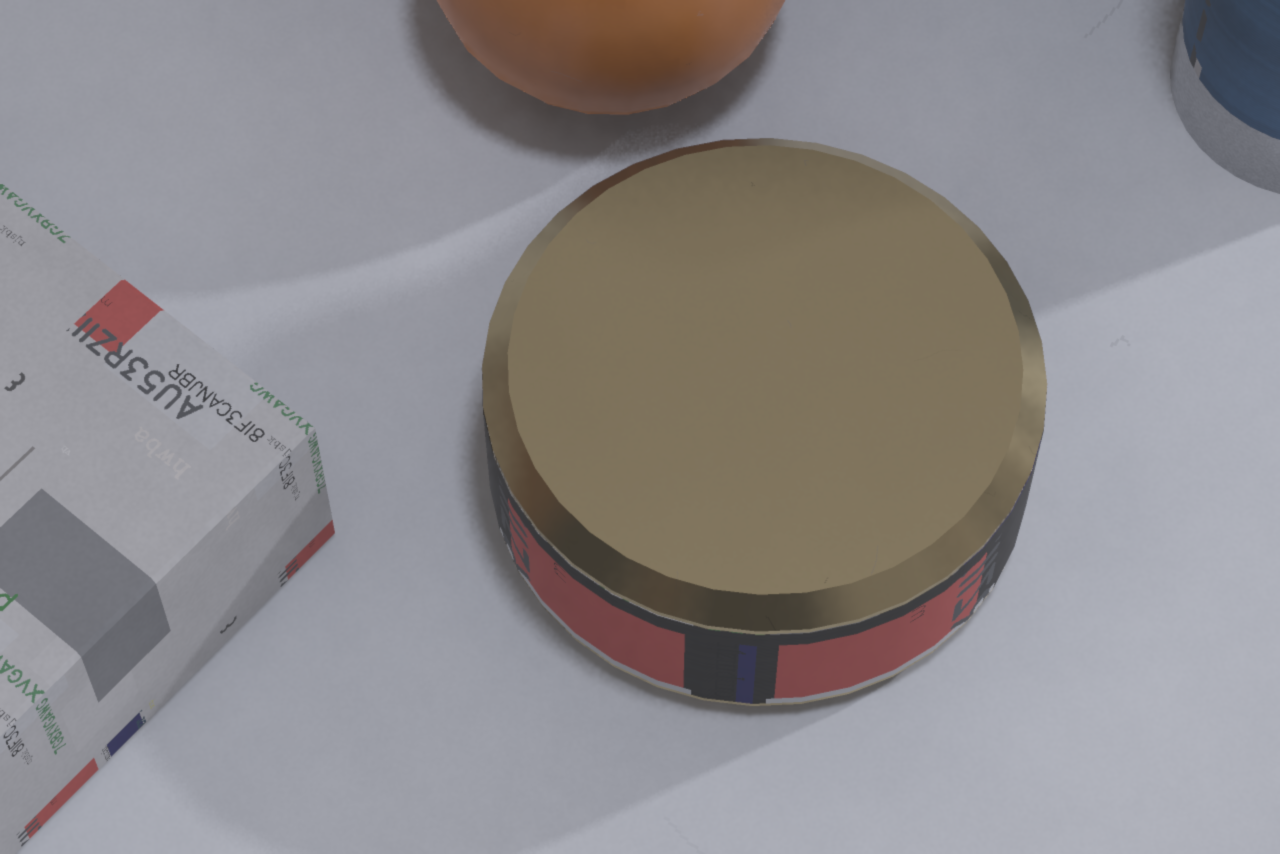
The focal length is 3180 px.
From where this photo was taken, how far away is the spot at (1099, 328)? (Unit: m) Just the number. 0.52
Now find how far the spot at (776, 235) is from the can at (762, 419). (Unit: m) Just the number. 0.03
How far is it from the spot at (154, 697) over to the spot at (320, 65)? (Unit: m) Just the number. 0.12
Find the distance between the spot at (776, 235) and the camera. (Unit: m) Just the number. 0.49
